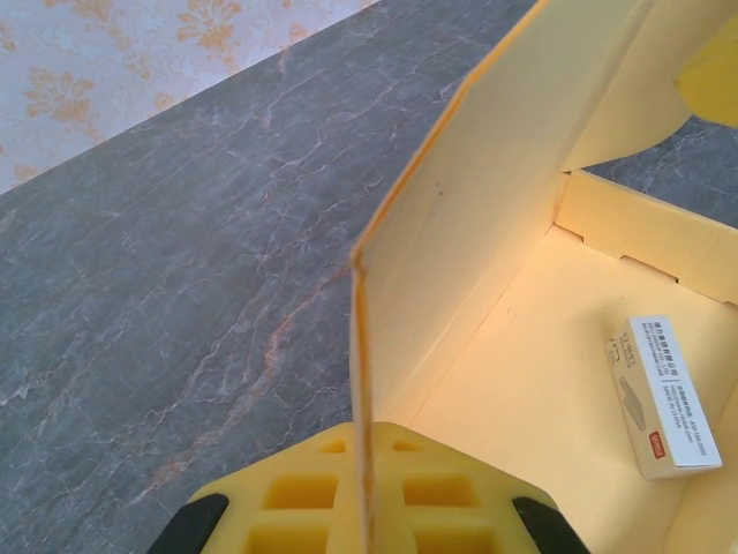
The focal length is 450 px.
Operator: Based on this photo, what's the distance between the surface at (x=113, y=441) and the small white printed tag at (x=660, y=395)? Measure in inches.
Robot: roughly 10.2 inches
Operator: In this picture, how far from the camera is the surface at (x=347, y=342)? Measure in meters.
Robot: 0.241 meters, roughly.
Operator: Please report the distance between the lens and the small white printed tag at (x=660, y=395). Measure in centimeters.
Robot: I'd say 15.9 centimeters.
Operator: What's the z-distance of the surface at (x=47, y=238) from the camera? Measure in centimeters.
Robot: Somewhere near 34.9 centimeters.
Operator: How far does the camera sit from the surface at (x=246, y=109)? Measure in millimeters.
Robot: About 374 millimeters.
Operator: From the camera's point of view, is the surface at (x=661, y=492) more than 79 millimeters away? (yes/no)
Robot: yes
